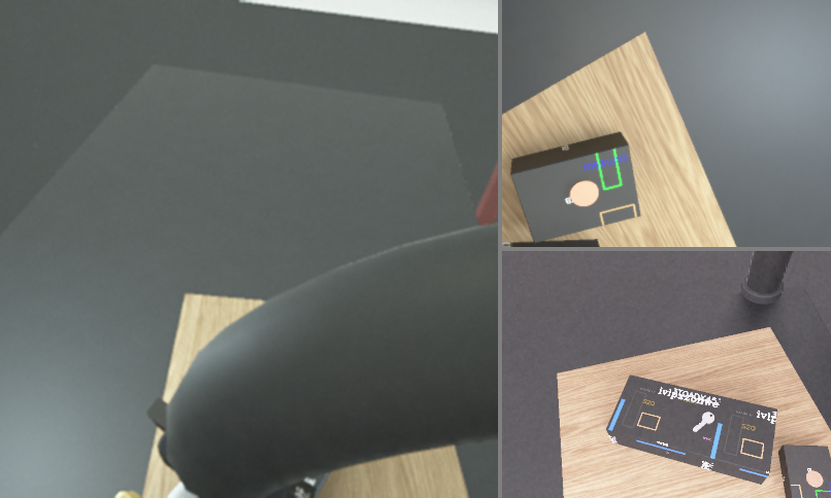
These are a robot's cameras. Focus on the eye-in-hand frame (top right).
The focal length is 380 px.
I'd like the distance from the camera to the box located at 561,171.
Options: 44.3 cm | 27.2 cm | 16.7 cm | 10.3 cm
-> 27.2 cm
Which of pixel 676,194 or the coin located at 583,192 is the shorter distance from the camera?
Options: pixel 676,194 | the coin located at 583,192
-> the coin located at 583,192
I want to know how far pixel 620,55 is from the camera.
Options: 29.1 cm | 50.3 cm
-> 29.1 cm
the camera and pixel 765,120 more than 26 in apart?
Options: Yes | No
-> No
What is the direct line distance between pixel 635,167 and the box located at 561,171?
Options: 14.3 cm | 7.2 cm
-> 7.2 cm
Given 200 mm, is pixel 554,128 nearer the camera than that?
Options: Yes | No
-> No
